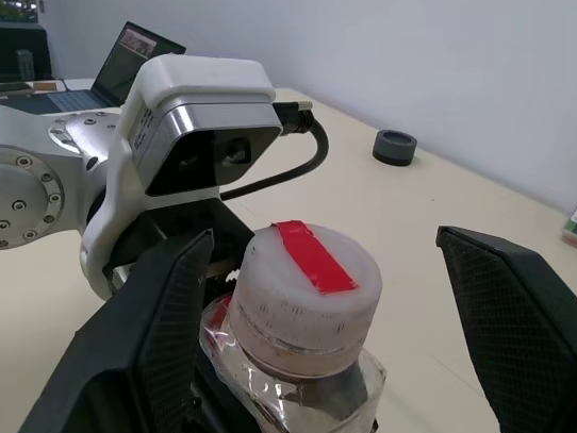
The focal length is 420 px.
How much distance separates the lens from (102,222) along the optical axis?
16.8cm

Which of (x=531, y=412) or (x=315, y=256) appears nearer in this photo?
(x=531, y=412)

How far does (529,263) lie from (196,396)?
9.3cm

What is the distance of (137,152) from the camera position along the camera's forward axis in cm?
14.3

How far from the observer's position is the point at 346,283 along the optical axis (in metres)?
0.110

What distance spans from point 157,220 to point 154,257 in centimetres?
8.6

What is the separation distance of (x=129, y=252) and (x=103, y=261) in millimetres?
17

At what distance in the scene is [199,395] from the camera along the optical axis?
0.396 ft

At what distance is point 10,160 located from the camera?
18.1cm

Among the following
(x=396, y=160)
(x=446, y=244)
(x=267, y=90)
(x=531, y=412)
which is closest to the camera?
(x=531, y=412)

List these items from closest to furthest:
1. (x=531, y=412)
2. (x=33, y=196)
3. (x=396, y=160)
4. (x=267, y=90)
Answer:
(x=531, y=412)
(x=267, y=90)
(x=33, y=196)
(x=396, y=160)

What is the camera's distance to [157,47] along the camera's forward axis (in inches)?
42.69

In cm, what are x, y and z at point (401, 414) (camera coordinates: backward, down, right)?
(-28.1, 13.1, 7.5)

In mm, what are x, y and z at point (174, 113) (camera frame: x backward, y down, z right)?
(-123, -31, -34)

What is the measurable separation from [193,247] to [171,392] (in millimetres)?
30

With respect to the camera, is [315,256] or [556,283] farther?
[315,256]

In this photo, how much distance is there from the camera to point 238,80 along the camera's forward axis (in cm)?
13.6

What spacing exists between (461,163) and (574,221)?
0.223 m

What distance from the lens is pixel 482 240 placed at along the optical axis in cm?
8.9

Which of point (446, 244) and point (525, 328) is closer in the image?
point (525, 328)

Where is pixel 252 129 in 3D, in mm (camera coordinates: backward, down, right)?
(-137, -29, -12)

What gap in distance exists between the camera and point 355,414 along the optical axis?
0.120 metres
